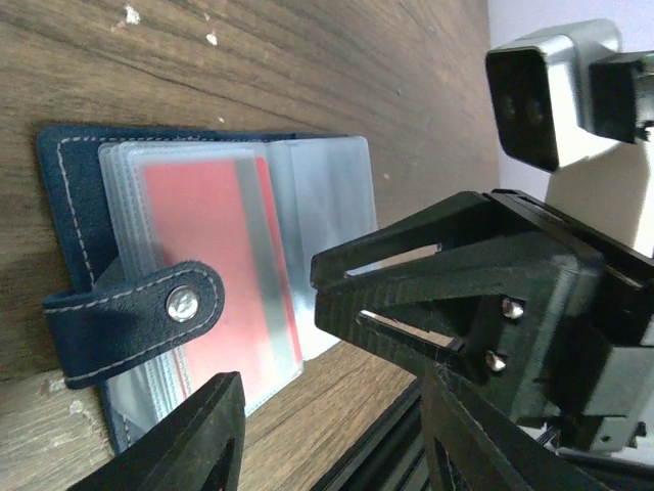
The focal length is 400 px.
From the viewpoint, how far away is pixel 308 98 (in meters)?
0.204

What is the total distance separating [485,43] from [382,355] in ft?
2.131

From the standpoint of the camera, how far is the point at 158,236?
0.115 meters

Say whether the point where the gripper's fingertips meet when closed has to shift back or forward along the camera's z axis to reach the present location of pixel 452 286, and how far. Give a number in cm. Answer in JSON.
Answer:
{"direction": "forward", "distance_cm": 3.2}

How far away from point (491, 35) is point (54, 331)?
814 millimetres

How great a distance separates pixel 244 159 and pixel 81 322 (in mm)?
78

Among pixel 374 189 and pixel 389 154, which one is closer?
pixel 374 189

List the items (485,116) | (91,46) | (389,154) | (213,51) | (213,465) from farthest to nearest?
(485,116) → (389,154) → (213,51) → (91,46) → (213,465)

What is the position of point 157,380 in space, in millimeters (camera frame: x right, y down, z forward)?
(-51, 38, 116)

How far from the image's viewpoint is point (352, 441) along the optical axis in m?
0.227

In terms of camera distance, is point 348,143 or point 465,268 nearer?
point 465,268

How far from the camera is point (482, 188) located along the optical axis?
56.1cm

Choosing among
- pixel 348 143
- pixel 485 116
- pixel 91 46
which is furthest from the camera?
pixel 485 116

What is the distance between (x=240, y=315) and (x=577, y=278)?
10.9 cm

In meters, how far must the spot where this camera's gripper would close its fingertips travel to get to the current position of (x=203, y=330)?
0.042

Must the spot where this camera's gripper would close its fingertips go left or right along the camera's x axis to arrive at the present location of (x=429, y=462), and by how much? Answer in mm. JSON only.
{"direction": "right", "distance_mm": 21}

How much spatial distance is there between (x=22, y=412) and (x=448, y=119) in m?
0.425

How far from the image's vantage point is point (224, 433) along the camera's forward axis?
0.079m

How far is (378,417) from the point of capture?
0.849 feet

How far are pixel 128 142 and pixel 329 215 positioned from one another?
97 millimetres

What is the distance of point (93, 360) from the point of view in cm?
9.4

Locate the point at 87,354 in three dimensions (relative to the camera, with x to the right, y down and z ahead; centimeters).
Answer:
(-5.7, 2.5, 9.3)

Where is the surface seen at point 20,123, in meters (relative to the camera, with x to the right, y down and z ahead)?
(-0.077, -0.031, 0.098)

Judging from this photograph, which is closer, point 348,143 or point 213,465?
point 213,465

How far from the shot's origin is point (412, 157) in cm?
32.8

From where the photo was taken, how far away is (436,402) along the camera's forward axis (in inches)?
3.25

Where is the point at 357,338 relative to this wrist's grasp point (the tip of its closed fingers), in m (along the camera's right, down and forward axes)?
(0.009, -0.003, 0.046)
